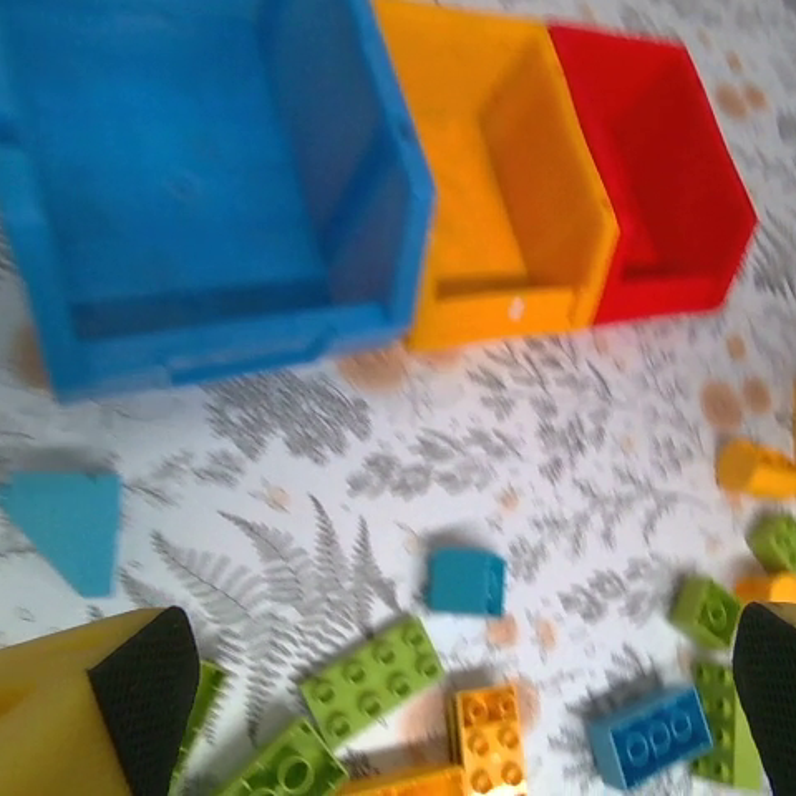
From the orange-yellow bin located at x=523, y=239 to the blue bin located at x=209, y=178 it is 188 millimetres.
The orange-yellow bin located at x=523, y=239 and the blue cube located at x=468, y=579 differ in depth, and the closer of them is the blue cube.
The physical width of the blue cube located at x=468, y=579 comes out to 39 millimetres.
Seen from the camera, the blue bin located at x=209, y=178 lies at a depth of 341 millimetres.
